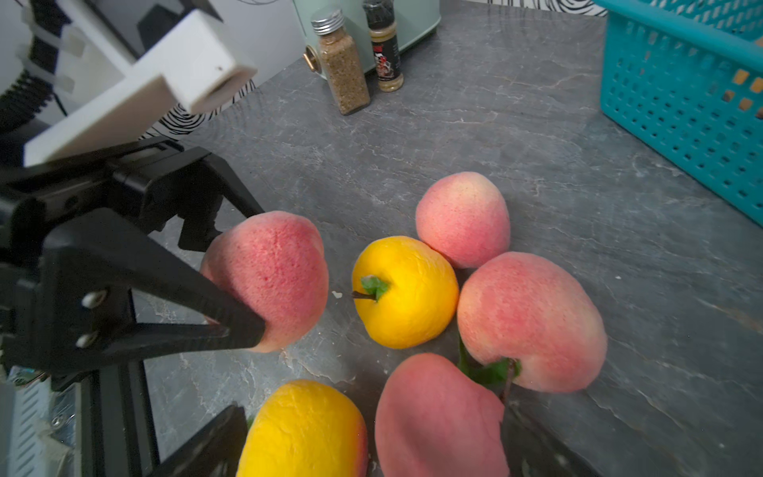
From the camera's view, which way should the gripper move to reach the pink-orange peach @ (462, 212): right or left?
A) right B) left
A) right

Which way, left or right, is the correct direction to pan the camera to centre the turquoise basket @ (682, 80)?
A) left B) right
B) right

